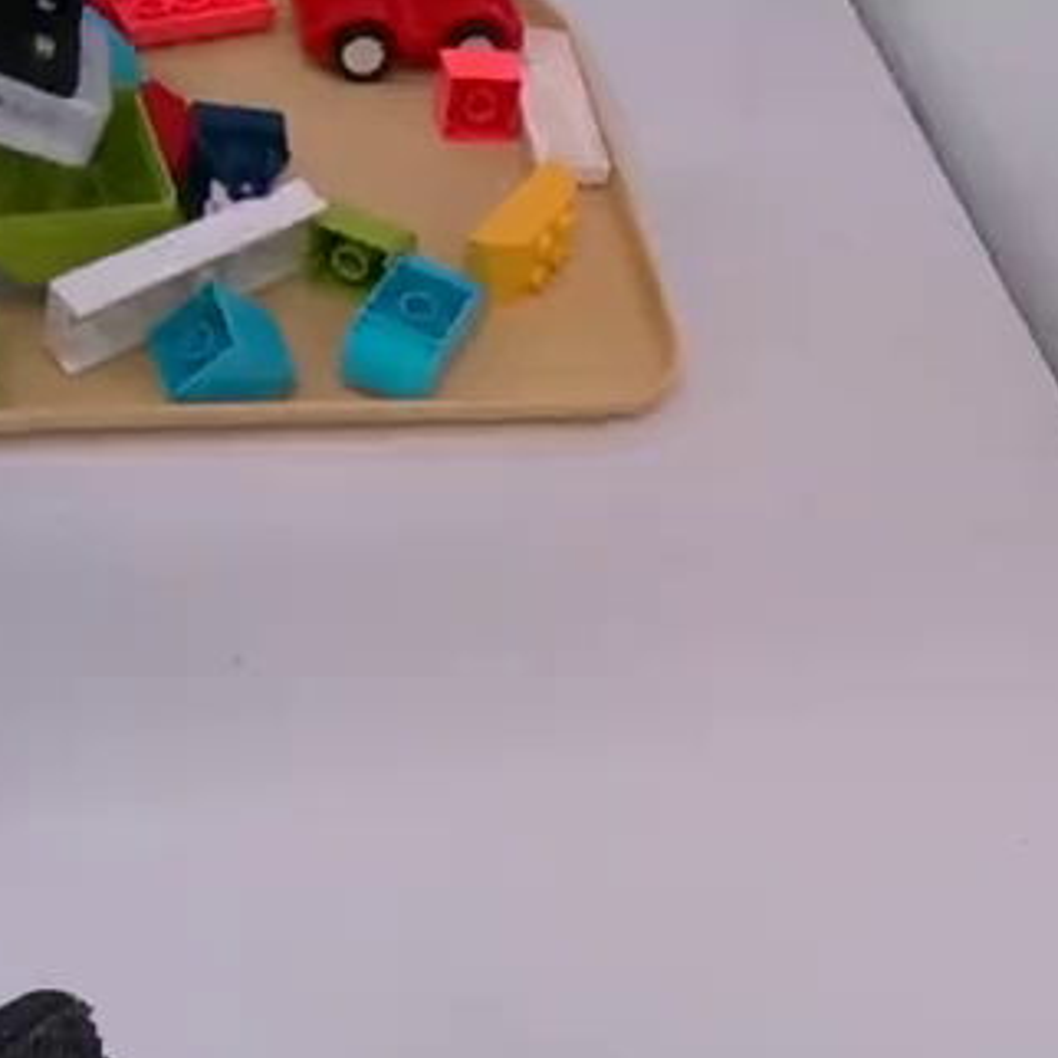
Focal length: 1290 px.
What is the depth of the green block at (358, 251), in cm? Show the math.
True size ~ 3.0 cm
Endpoints: (309, 236), (390, 261)
Size in pixels = sqrt((390 - 309)**2 + (261 - 236)**2) = 85 px
Distance from the camera = focal length * true size / size in pixels = 1290 * 3.0 / 85 = 45.5 cm
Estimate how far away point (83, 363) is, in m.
0.422
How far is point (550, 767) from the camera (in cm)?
39.5
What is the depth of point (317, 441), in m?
0.443
